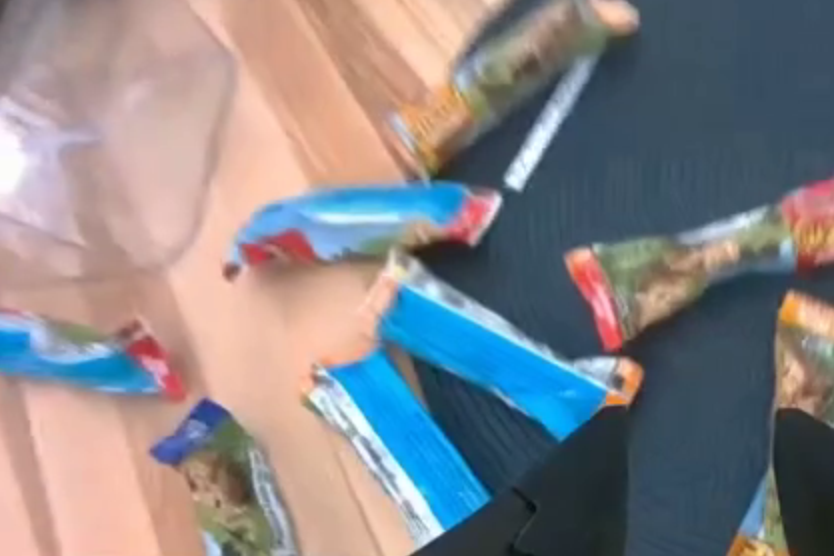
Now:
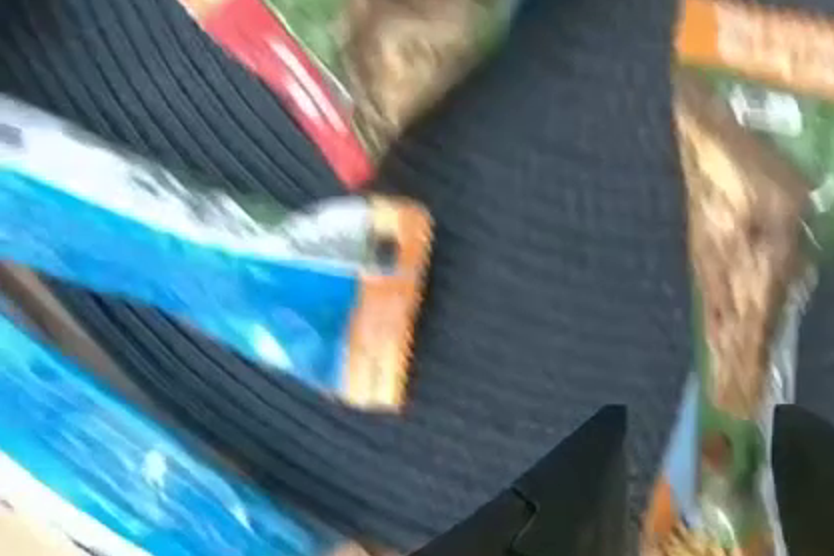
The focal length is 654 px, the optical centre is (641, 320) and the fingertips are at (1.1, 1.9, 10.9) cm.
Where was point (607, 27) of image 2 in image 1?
[747, 307]
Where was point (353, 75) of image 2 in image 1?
[632, 303]
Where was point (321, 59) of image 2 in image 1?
[618, 294]
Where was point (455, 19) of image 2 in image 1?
[683, 285]
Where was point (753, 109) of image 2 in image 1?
[810, 343]
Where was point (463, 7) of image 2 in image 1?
[688, 282]
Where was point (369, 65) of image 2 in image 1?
[640, 299]
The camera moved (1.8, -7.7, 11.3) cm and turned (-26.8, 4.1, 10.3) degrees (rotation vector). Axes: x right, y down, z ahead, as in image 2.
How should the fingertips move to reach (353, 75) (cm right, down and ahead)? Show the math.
In image 1: (632, 303)
Lens distortion: small
Corrected for the turn = (632, 303) rotated by (26.8, -4.1, -10.3) degrees = (546, -24)
Shift in x = 546 - 353 = 193 px
Pixels from centre = 546 - 641 = -95 px
Depth = (focal length · move right - pixels from centre · move ahead) / shift = (654 · 1.8 - (-95) · 11.3) / 193 = (1177.2 - (-1073.5)) / 193 = 2250.7 / 193 = 11.7 cm
Right of the camera = (x - centre x) · depth / focal length = (353 - 641) · 11.7 / 654 = -5.2 cm
Down from the camera = (y - centre y) · depth / focal length = (75 - 320) · 11.7 / 654 = -4.4 cm
From the fingertips = (right, down, depth) - fingertips = (-5.2, -4.4, 11.7) - (1.1, 1.9, 10.9) = (-6.3, -6.3, 0.8) cm
If I closed now, would that point be between the fingertips? no
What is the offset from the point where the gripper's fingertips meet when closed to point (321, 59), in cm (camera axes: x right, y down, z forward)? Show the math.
In image 1: (618, 294)
Lens distortion: small
Corrected for the turn = (618, 294) rotated by (26.8, -4.1, -10.3) degrees = (528, -33)
Shift in x = 528 - 321 = 207 px
Pixels from centre = 528 - 641 = -113 px
Depth = (focal length · move right - pixels from centre · move ahead) / shift = (654 · 1.8 - (-113) · 11.3) / 207 = (1177.2 - (-1276.9)) / 207 = 2454.1 / 207 = 11.9 cm
Right of the camera = (x - centre x) · depth / focal length = (321 - 641) · 11.9 / 654 = -5.8 cm
Down from the camera = (y - centre y) · depth / focal length = (59 - 320) · 11.9 / 654 = -4.7 cm
From the fingertips = (right, down, depth) - fingertips = (-5.8, -4.7, 11.9) - (1.1, 1.9, 10.9) = (-6.9, -6.6, 1.0) cm
If I closed now, would that point be between the fingertips? no
